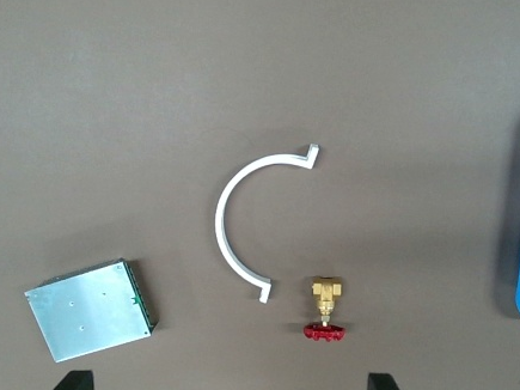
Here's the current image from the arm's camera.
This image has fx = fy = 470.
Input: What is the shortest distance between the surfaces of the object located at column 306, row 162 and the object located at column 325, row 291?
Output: About 2.1 in.
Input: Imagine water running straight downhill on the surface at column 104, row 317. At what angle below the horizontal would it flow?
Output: About 1°.
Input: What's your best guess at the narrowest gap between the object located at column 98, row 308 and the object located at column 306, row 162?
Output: About 4.4 in.
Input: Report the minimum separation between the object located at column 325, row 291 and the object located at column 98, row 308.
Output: About 7.8 in.
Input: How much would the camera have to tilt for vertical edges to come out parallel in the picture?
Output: About 82°.
